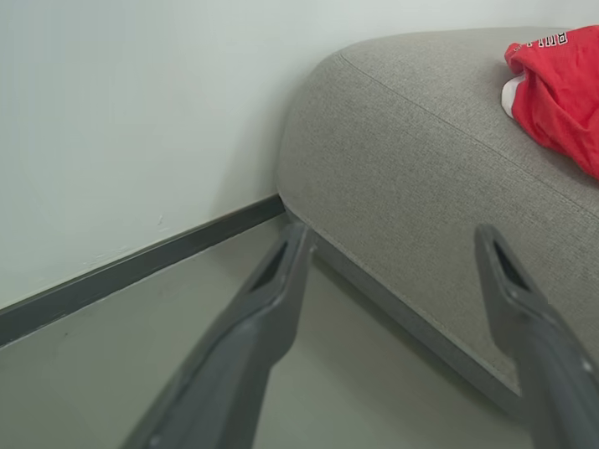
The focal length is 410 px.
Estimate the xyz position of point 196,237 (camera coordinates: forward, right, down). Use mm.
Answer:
(597, -136, 18)

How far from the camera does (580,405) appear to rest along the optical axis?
0.058m

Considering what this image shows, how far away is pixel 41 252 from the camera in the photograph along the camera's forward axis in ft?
1.488

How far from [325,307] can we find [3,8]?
1.492 ft

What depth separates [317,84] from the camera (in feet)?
1.561

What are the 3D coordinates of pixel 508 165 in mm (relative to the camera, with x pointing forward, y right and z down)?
(357, 201, -57)

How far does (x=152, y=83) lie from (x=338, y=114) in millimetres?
185

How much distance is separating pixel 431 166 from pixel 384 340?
284 millimetres

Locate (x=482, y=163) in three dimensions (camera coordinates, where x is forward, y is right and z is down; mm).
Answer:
(367, 179, -60)

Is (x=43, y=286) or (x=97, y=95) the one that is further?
(x=43, y=286)

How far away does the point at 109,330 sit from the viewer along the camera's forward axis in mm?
513

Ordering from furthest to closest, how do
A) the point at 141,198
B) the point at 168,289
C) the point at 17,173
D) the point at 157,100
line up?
the point at 168,289 → the point at 141,198 → the point at 157,100 → the point at 17,173

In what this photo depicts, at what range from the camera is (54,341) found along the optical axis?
1.614ft

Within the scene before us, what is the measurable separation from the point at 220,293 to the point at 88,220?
0.183 metres

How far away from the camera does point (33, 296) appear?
47.6 cm

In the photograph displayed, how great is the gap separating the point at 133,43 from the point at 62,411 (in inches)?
14.07

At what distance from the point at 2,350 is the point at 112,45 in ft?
1.090

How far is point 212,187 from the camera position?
56.9 centimetres

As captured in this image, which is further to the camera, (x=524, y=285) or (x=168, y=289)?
(x=168, y=289)

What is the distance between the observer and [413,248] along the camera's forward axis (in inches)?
17.21

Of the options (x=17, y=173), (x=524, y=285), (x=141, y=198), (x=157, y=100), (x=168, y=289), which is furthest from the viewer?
(x=168, y=289)

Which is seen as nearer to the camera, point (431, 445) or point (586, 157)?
point (586, 157)

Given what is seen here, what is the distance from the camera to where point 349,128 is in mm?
446
